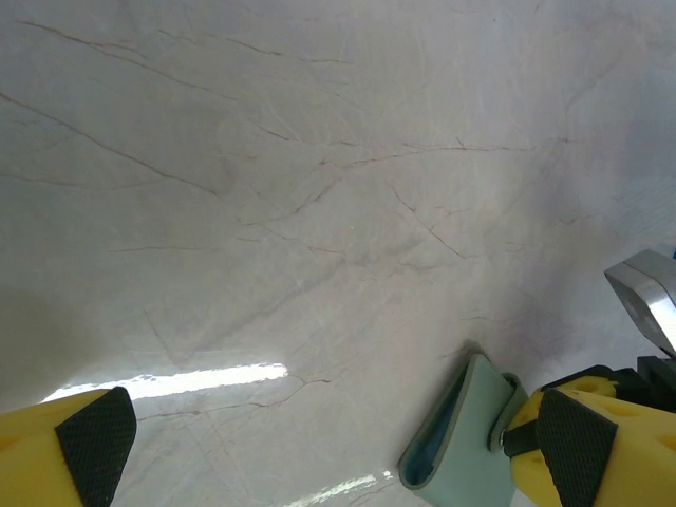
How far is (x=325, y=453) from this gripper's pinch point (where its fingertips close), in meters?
0.087

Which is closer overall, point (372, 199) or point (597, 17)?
point (372, 199)

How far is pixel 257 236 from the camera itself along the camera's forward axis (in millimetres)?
129

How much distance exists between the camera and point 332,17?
13.0cm

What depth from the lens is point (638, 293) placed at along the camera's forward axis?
0.181 meters

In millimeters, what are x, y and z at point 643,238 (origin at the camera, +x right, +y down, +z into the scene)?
(269, -14, 354)

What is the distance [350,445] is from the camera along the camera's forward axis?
0.573 ft

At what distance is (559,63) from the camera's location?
0.217 meters

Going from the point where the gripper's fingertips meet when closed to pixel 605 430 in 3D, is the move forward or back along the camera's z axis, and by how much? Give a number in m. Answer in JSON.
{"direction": "back", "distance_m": 0.022}

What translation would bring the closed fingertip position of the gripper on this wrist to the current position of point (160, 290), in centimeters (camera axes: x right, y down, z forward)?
(-4.8, -2.5, 2.1)

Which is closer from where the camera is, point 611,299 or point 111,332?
point 111,332

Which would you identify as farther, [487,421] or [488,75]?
[487,421]

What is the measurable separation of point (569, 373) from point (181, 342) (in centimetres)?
29.9

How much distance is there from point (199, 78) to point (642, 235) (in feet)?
1.265

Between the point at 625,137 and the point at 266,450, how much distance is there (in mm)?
309

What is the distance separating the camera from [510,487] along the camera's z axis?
245 millimetres

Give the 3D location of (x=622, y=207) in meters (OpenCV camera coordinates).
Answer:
(0.219, -0.036, 0.309)

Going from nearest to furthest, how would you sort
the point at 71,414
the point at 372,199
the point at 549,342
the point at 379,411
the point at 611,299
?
the point at 71,414, the point at 372,199, the point at 379,411, the point at 549,342, the point at 611,299

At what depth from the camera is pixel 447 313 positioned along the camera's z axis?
0.650ft

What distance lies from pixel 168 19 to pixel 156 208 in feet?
0.155

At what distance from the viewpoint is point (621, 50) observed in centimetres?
25.7

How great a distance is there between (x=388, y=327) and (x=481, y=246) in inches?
2.68

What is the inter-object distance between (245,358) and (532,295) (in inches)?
7.36

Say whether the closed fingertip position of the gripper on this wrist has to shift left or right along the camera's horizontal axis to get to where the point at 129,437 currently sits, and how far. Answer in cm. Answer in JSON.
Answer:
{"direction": "left", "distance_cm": 4.6}

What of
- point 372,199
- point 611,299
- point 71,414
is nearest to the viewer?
point 71,414

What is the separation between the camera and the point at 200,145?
11.3 cm

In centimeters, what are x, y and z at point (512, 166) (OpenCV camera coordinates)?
(9.1, -4.5, 20.8)
